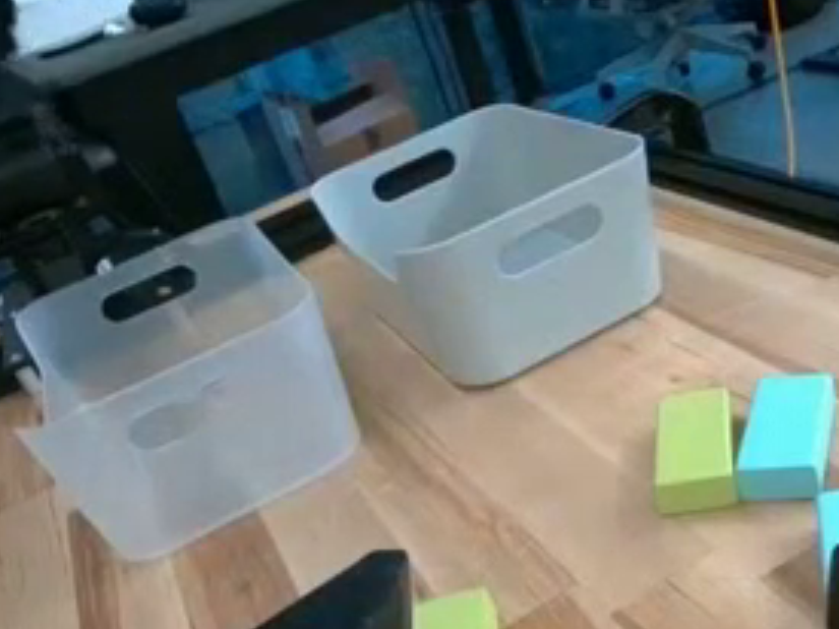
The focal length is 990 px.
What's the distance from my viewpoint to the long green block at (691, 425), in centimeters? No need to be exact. 39 cm
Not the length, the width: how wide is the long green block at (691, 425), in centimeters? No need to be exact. 3 cm
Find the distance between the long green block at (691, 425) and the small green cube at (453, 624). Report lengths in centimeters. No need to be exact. 13 cm
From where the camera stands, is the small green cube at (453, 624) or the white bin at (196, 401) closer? The small green cube
